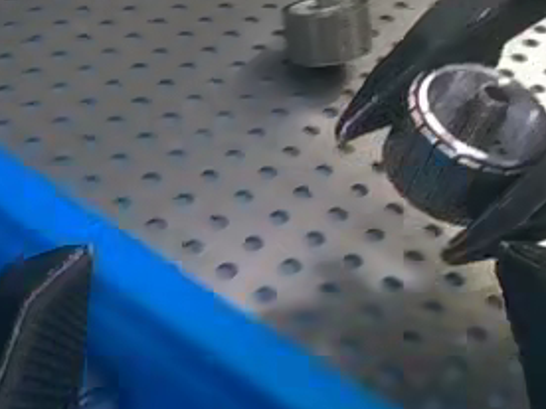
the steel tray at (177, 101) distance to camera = 305 millimeters
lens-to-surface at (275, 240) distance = 264 millimeters
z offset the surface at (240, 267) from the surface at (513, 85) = 59 millimeters
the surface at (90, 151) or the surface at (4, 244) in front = The surface at (4, 244)
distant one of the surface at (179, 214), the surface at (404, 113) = The surface at (179, 214)
